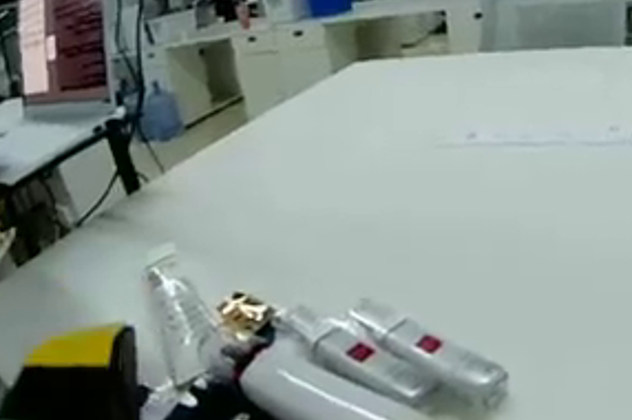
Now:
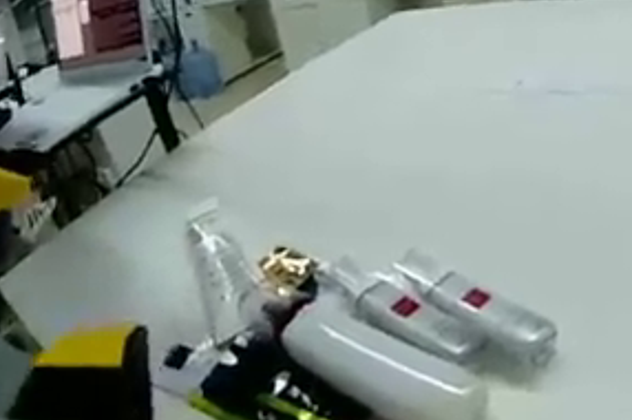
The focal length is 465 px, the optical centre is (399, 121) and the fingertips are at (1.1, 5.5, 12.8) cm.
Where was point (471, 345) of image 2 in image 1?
[425, 389]
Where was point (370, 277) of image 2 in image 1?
[325, 324]
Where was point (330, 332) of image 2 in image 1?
[288, 377]
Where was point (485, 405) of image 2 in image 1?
out of view
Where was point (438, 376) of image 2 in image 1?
[392, 418]
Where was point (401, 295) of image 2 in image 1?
[356, 341]
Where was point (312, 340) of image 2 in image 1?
[270, 384]
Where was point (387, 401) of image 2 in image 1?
out of view
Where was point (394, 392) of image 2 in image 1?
out of view
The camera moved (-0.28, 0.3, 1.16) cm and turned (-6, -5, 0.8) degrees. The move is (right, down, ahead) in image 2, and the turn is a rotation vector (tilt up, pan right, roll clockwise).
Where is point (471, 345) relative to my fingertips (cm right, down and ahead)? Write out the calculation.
Match in image 1: (425, 389)
Lens distortion: too large to triangulate
Depth by eye: about 23.1 cm
Right of the camera: about 4.0 cm
Down from the camera: about 12.3 cm
Offset = (right, down, depth) - fingertips = (4.0, 12.3, 23.1) - (1.1, 5.5, 12.8) = (2.9, 6.8, 10.3) cm
If I closed now, would that point be between the fingertips? no
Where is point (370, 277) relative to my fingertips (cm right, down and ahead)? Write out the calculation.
Match in image 1: (325, 324)
Lens distortion: too large to triangulate
Depth by eye: about 29.5 cm
Right of the camera: about -1.9 cm
Down from the camera: about 10.3 cm
Offset = (right, down, depth) - fingertips = (-1.9, 10.3, 29.5) - (1.1, 5.5, 12.8) = (-3.0, 4.8, 16.7) cm
If I closed now, would that point be between the fingertips? no
